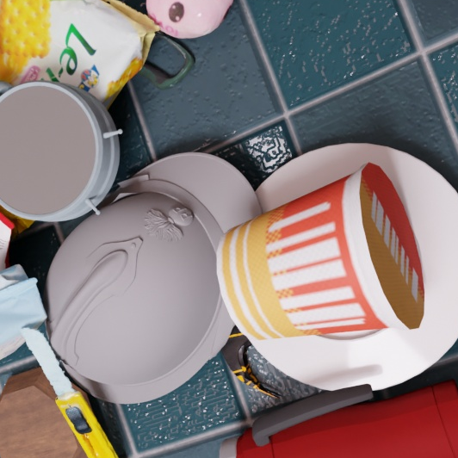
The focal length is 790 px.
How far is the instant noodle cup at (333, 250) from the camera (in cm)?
60.5
